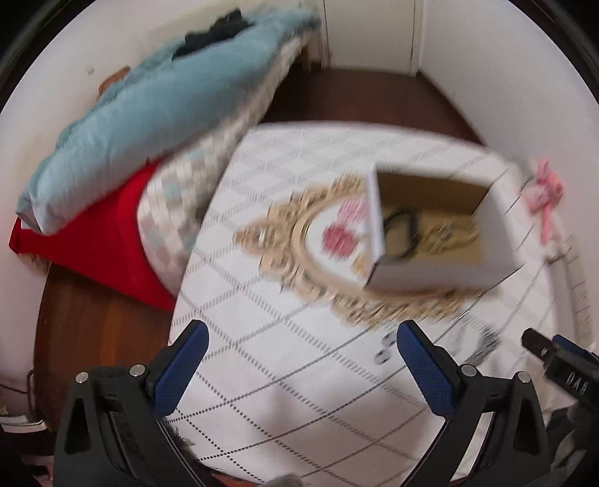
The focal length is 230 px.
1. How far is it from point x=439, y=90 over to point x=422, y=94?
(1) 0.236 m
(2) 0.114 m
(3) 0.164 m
3
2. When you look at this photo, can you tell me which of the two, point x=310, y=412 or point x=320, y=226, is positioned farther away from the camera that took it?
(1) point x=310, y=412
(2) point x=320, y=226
2
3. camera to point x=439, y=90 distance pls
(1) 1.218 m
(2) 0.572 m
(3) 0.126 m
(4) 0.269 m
1
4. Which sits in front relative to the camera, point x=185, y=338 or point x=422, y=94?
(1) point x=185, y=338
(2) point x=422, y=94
1
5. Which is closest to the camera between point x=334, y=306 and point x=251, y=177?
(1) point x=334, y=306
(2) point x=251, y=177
1
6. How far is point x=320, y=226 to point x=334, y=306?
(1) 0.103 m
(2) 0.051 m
1
